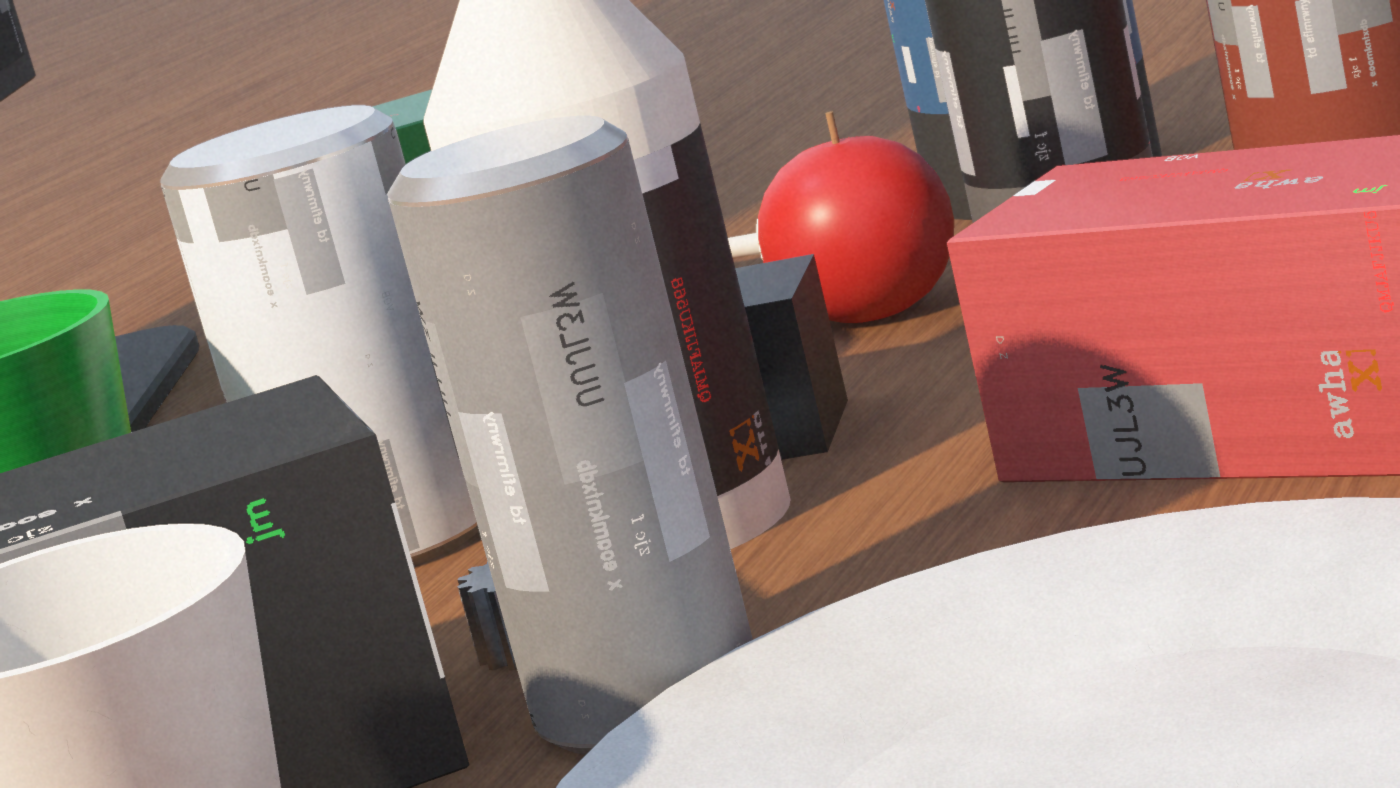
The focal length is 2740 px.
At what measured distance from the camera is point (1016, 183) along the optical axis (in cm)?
85.0

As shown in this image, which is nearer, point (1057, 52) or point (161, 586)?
point (161, 586)

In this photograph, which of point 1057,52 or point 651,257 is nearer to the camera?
point 651,257

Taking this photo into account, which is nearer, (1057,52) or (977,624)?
(977,624)

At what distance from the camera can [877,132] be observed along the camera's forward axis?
46.53 inches

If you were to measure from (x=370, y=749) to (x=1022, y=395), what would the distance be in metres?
0.197

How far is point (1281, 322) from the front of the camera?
655 mm

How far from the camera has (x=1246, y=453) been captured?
2.207 ft

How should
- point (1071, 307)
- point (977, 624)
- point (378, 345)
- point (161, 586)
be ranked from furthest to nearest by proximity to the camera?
1. point (378, 345)
2. point (1071, 307)
3. point (977, 624)
4. point (161, 586)

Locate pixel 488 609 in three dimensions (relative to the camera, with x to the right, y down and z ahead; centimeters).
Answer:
(-5.2, 5.3, 66.9)

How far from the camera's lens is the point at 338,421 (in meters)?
0.609

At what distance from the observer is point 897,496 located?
2.378ft

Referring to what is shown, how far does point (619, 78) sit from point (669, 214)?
37 mm

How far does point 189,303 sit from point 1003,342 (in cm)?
56.6

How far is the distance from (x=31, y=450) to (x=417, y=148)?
1.061 ft

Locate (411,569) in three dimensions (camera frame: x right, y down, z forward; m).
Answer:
(-0.063, 0.039, 0.604)

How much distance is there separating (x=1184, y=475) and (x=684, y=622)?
156 mm

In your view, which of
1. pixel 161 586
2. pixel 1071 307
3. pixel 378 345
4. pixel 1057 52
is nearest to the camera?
pixel 161 586

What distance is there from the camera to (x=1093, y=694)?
566 millimetres

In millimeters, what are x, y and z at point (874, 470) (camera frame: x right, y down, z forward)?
(48, 21, 750)

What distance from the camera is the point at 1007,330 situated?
697 millimetres

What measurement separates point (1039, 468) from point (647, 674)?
156 millimetres

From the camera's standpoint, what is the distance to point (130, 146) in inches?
65.72
